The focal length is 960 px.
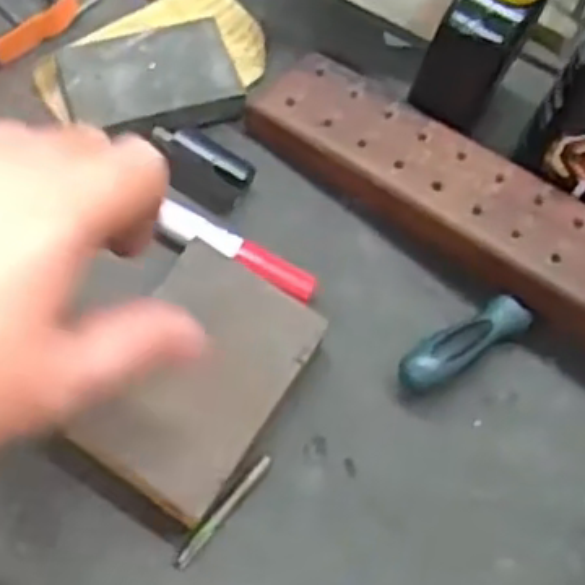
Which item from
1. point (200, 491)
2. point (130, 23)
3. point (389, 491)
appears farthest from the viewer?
point (130, 23)

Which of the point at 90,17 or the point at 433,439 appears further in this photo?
the point at 90,17

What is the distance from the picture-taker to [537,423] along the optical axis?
1.437ft

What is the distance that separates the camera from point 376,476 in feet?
1.380

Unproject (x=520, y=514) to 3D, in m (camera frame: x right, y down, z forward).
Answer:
(0.095, 0.092, 0.423)

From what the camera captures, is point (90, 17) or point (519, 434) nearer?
point (519, 434)

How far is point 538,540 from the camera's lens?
418 millimetres

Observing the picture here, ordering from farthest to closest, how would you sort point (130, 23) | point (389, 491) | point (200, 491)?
1. point (130, 23)
2. point (389, 491)
3. point (200, 491)

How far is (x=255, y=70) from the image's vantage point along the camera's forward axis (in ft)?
1.575

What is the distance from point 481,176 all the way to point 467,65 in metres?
0.051

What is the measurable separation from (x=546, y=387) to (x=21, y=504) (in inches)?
9.20

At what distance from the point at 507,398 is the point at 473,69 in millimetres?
147

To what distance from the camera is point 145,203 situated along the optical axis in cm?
31.0

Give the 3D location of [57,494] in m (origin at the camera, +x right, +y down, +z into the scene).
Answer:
(-0.097, 0.083, 0.395)

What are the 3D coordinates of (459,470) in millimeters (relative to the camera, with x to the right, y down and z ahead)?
(70, 75, 427)

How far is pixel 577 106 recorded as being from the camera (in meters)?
0.421

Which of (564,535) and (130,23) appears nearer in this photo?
(564,535)

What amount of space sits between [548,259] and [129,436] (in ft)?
0.633

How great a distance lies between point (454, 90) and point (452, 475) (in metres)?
0.171

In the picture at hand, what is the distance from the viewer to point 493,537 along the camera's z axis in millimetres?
419

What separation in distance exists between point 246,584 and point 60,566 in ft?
0.243

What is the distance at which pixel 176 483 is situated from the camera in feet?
1.260

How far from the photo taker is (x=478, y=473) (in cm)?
42.9
